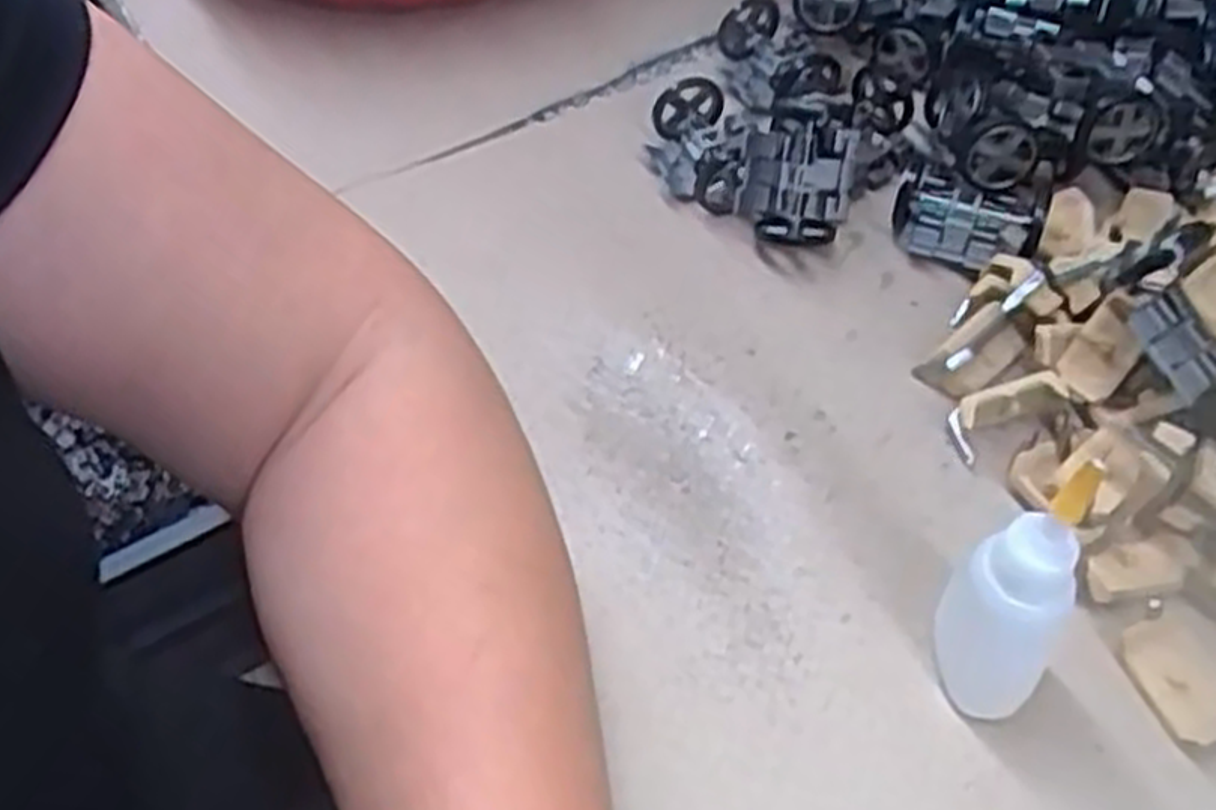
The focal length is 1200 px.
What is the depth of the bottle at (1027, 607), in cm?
28.5
